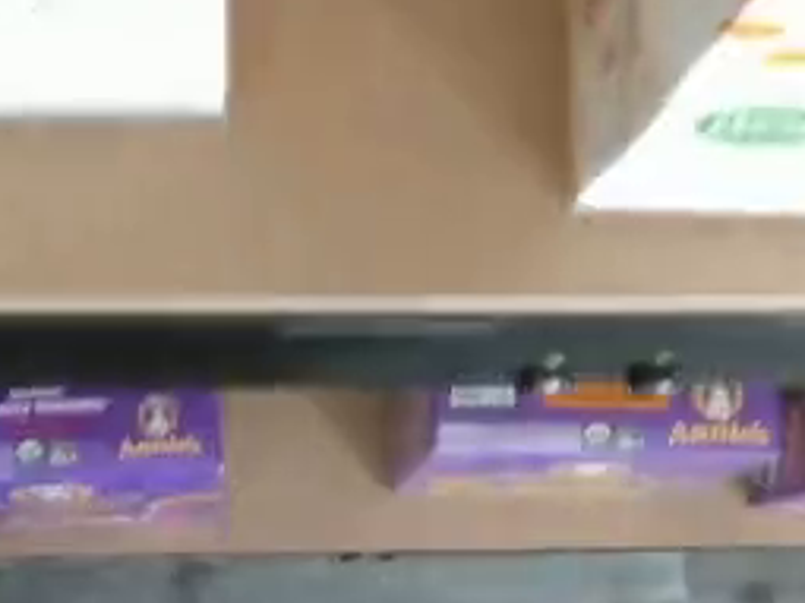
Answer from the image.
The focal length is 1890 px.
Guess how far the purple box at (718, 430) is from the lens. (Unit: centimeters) 75.2
